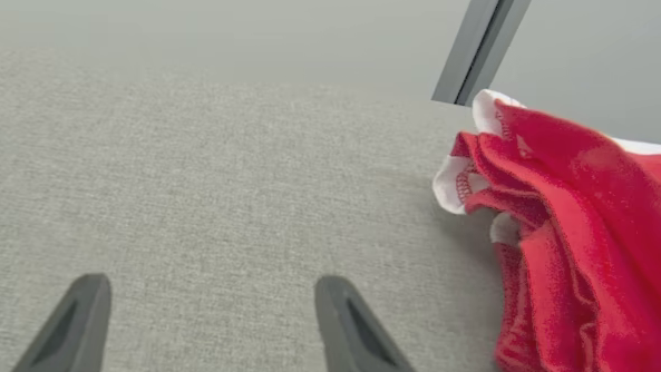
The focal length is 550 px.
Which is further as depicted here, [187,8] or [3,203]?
[187,8]

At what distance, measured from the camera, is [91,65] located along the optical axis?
33.7cm

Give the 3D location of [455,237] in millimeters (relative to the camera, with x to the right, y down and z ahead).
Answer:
(54, 23, 252)

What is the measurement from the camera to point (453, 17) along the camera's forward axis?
2.228 feet

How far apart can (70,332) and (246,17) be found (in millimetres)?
625

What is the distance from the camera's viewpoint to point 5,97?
277mm

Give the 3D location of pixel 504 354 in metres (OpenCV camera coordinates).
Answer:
(0.056, 0.056, 0.187)

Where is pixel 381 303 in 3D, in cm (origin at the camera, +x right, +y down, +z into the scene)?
(1.9, 4.3, 20.6)

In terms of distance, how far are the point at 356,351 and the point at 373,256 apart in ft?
0.474

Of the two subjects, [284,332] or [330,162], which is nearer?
[284,332]

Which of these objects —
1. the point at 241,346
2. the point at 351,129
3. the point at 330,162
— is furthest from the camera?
the point at 351,129

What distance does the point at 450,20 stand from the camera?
68.2 centimetres

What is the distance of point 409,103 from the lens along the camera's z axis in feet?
1.260

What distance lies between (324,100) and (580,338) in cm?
22.4

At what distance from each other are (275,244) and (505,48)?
0.567 m

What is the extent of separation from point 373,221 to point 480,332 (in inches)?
2.64

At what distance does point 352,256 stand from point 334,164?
7.4 cm

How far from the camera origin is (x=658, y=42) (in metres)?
0.714

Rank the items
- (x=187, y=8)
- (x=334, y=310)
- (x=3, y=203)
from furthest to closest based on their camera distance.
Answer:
(x=187, y=8) → (x=3, y=203) → (x=334, y=310)

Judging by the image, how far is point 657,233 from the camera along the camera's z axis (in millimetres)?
185

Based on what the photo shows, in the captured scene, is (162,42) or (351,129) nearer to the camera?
(351,129)

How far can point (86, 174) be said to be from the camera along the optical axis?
0.762 ft

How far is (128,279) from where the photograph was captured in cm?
18.6
